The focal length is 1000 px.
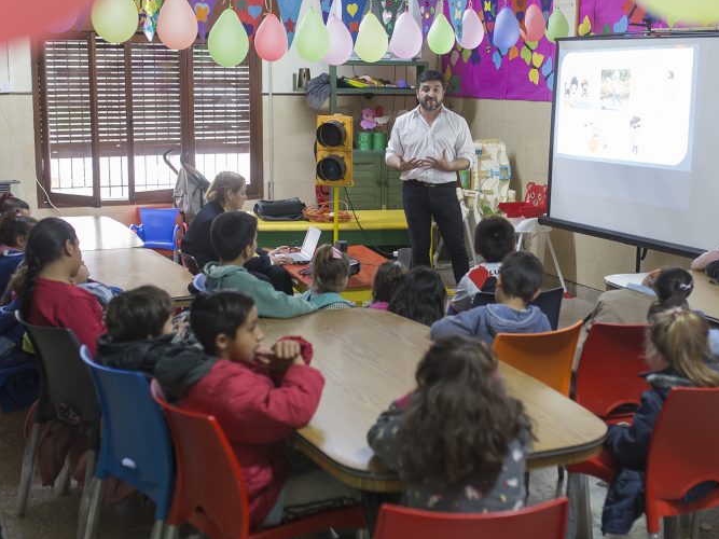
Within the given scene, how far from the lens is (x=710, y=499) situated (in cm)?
269

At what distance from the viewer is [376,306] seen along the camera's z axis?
394 cm

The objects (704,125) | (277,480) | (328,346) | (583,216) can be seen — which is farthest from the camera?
(583,216)

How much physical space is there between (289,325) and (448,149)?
130 inches

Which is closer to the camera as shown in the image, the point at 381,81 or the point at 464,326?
the point at 464,326

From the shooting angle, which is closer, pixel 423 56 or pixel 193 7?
pixel 193 7

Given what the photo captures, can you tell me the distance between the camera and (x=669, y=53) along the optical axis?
5468mm

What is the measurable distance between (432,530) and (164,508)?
96 cm

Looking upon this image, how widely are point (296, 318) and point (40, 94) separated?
17.1 feet

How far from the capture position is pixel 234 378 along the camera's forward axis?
2333 mm

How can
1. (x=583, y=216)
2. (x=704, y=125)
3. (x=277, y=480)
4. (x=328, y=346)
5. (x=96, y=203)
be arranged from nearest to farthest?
(x=277, y=480) → (x=328, y=346) → (x=704, y=125) → (x=583, y=216) → (x=96, y=203)

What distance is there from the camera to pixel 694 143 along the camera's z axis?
5379 mm

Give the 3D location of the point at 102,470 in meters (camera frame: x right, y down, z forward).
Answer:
(-0.71, 0.56, 2.82)

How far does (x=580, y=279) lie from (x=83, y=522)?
4896 mm

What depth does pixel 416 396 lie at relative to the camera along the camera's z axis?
207 cm

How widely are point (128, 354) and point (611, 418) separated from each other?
1.61 meters

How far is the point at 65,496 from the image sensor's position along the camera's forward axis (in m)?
3.62

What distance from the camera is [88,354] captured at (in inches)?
113

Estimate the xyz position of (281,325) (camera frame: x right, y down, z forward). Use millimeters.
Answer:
(-256, 183, 3322)

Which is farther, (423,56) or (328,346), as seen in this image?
(423,56)

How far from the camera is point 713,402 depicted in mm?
2509

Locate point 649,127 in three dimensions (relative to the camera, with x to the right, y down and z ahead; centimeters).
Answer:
(166, -81, 567)

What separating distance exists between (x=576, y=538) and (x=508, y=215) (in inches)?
154
